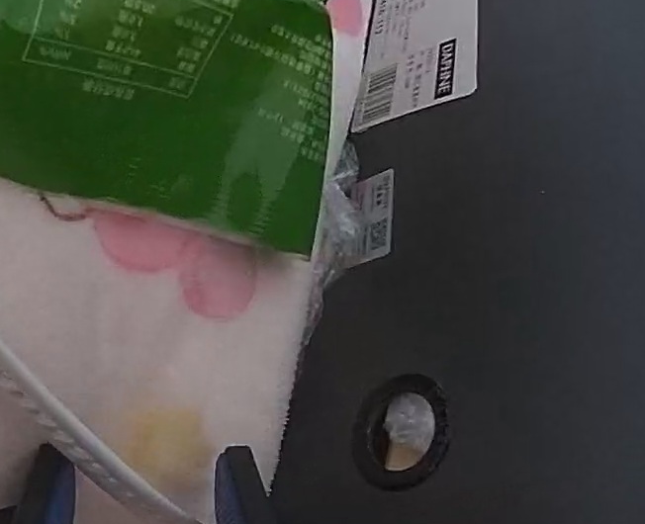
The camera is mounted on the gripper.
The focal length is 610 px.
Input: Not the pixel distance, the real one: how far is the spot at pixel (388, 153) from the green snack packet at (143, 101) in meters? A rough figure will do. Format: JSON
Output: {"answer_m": 0.09}
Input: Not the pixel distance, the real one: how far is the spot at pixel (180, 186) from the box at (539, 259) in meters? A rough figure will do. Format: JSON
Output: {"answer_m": 0.08}
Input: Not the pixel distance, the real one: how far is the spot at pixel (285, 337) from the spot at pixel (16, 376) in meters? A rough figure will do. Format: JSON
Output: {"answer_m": 0.07}
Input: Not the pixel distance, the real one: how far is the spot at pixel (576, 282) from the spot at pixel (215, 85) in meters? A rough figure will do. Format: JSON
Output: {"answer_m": 0.09}
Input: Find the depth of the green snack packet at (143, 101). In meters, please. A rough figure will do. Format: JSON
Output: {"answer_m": 0.11}
